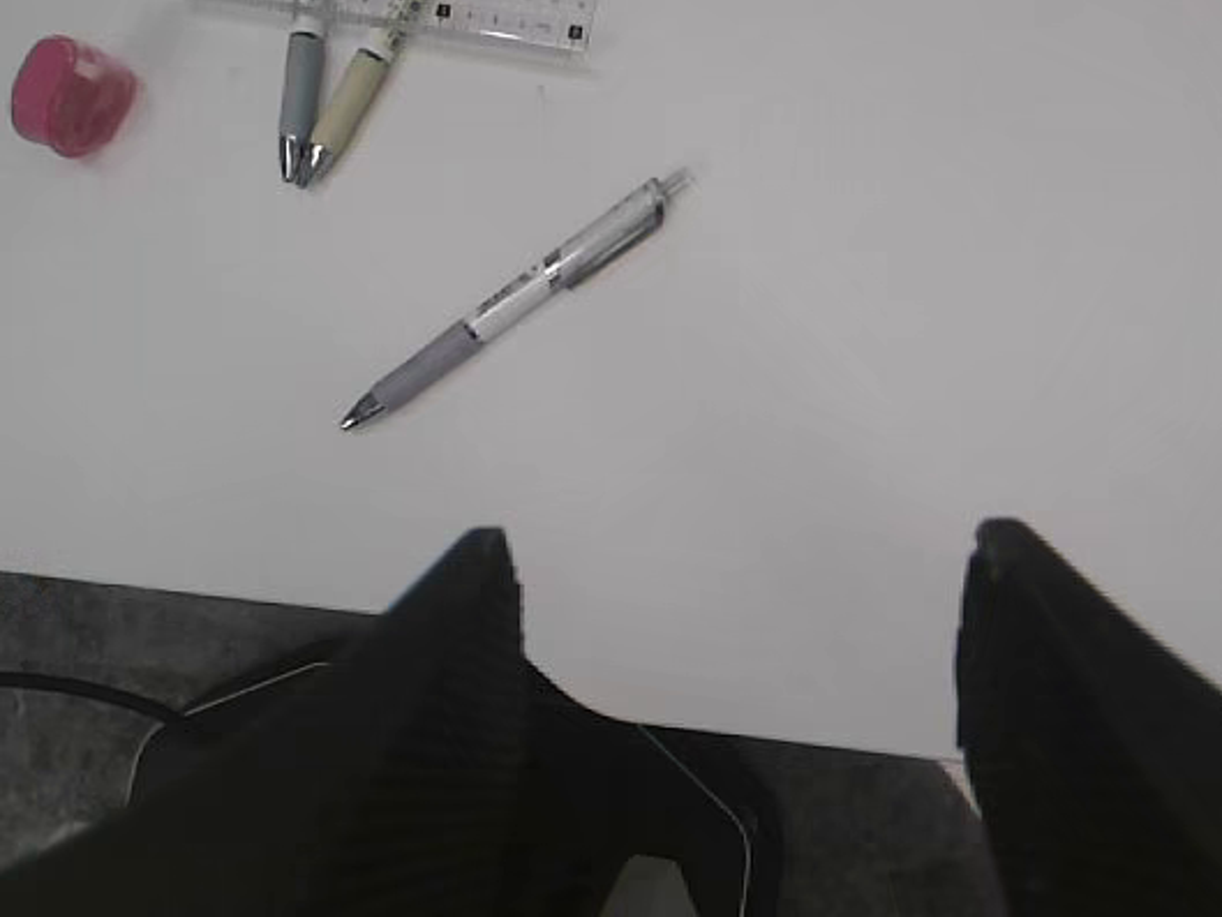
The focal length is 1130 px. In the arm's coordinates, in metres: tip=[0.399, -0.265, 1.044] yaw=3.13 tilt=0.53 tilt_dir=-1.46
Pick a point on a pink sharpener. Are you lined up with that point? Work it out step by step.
Pink sharpener: at (72, 93)
Where the gripper would land: (775, 473)
Offset right in the image ≈ -0.247 m
Offset up in the image ≈ 0.137 m
Image right, in the arm's axes = (cos(yaw), sin(yaw)) = (cos(3.13), sin(3.13)) = (-1.000, 0.012)
Image up, in the arm's axes = (-sin(yaw), cos(yaw)) = (-0.012, -1.000)
Move = offset right × image right + offset up × image up = -0.247 × (-1.000, 0.012) + 0.137 × (-0.012, -1.000) = (0.245, -0.140) m
New position = tip + move = (0.399, -0.265) + (0.245, -0.140) = (0.644, -0.405) m
Length of the move = √(0.245² + (-0.140)²) = 0.282 m
Lined up (within 0.02 m)? 0.282 ≥ 0.02, so no
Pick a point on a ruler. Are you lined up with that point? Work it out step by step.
Ruler: at (520, 15)
Where the gripper would land: (775, 473)
Offset right in the image ≈ -0.092 m
Offset up in the image ≈ 0.168 m
Image right, in the arm's axes = (cos(yaw), sin(yaw)) = (cos(3.13), sin(3.13)) = (-1.000, 0.012)
Image up, in the arm's axes = (-sin(yaw), cos(yaw)) = (-0.012, -1.000)
Move = offset right × image right + offset up × image up = -0.092 × (-1.000, 0.012) + 0.168 × (-0.012, -1.000) = (0.090, -0.169) m
New position = tip + move = (0.399, -0.265) + (0.090, -0.169) = (0.489, -0.434) m
Length of the move = √(0.090² + (-0.169)²) = 0.191 m
Lined up (within 0.02 m)? 0.191 ≥ 0.02, so no
